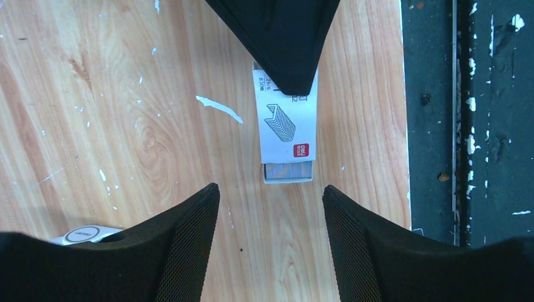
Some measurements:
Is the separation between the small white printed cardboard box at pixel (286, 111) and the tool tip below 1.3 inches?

Nope.

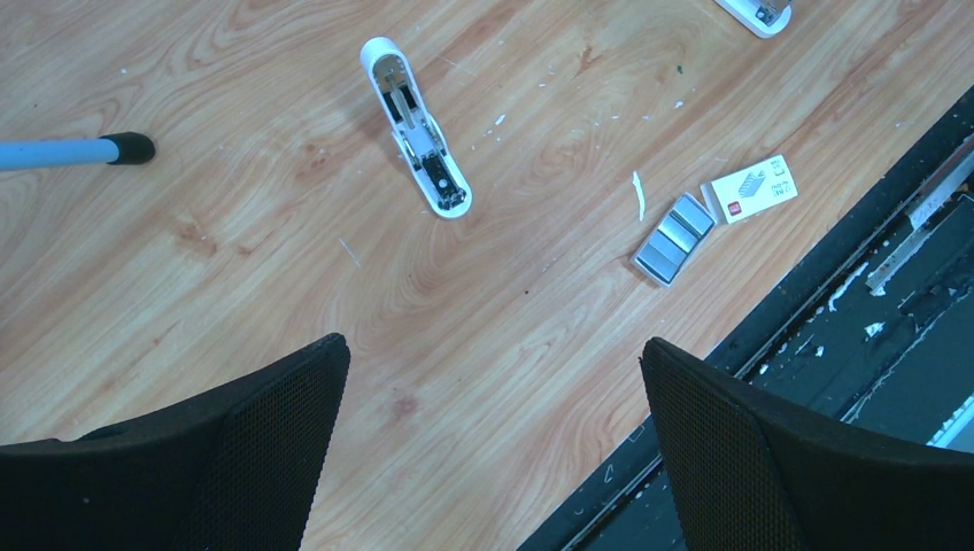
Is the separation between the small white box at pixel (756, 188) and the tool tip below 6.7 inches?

Nope.

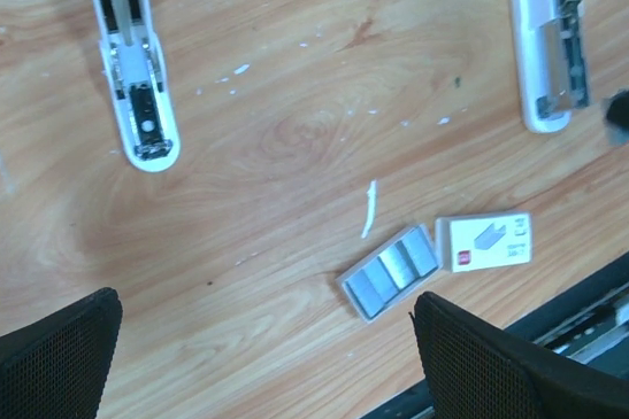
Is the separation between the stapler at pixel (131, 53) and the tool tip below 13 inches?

Yep.

